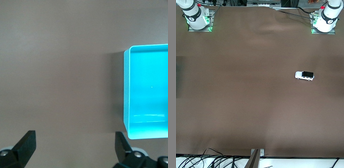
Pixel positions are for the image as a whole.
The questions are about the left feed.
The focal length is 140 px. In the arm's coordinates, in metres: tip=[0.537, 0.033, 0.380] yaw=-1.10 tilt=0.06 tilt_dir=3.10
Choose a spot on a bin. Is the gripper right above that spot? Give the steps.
Bin: at (125, 105)
Spot straight below the gripper: (84, 83)
Error right in the image ≈ 0.155 m
Error up in the image ≈ -0.080 m
Image right, in the arm's axes = (cos(yaw), sin(yaw)) = (cos(-1.10), sin(-1.10)) = (0.454, -0.891)
Image up, in the arm's axes = (-sin(yaw), cos(yaw)) = (0.891, 0.454)
Move = error right × image right + error up × image up = 0.155 × (0.454, -0.891) + (-0.080) × (0.891, 0.454) = (-0.001, -0.174) m
New position = tip + move = (0.537, 0.033) + (-0.001, -0.174) = (0.536, -0.141) m
Length of the move = √((-0.001)² + (-0.174)²) = 0.174 m
Lined up (within 0.02 m)? 0.174 ≥ 0.02, so no
